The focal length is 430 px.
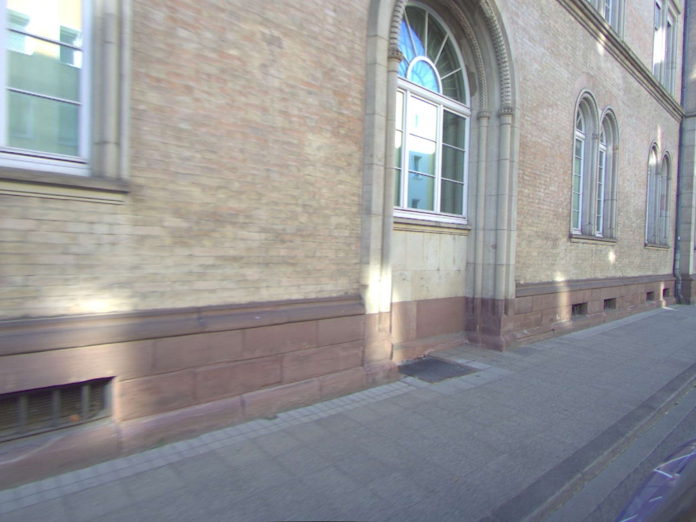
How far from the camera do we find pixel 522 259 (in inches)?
277

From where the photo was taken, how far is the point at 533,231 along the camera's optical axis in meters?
7.23

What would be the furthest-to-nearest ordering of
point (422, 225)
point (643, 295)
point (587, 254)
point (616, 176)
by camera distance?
1. point (643, 295)
2. point (616, 176)
3. point (587, 254)
4. point (422, 225)

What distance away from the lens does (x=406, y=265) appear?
5704 mm

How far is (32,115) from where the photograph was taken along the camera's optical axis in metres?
3.01

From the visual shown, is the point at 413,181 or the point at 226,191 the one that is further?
the point at 413,181

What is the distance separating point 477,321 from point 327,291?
10.9ft

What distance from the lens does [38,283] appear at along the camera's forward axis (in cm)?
251

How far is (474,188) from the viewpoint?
21.8 ft

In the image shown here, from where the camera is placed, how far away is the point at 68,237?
262 centimetres

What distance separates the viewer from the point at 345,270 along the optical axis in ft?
14.2

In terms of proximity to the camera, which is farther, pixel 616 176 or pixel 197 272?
pixel 616 176

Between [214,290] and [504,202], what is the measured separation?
4659 millimetres

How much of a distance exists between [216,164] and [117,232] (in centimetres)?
90

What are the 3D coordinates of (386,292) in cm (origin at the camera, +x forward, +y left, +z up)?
(468, -41, -33)

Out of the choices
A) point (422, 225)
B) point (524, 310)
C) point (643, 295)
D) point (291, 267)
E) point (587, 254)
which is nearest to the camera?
point (291, 267)

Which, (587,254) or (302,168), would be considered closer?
(302,168)

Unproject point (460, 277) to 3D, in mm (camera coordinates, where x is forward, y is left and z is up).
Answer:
(6594, -1672, -242)

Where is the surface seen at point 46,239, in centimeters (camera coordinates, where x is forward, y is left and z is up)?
(253, 185, 12)

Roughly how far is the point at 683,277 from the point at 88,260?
55.8ft

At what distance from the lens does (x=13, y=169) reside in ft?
7.78

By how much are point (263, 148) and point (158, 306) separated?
1512mm

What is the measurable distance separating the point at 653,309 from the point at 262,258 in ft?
39.4
